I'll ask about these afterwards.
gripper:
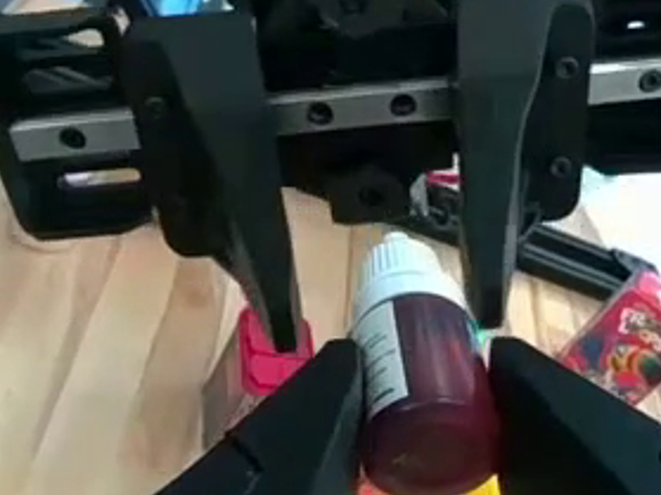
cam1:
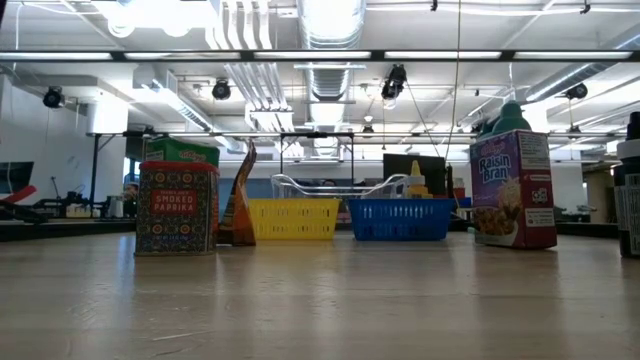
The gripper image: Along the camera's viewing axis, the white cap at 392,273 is 117 mm out.
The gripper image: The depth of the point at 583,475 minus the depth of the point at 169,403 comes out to -434 mm.
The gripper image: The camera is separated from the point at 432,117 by 191 mm.
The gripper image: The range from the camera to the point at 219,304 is 587 mm.
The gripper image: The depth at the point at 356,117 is 189 mm.
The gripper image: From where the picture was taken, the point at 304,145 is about 202 mm away.
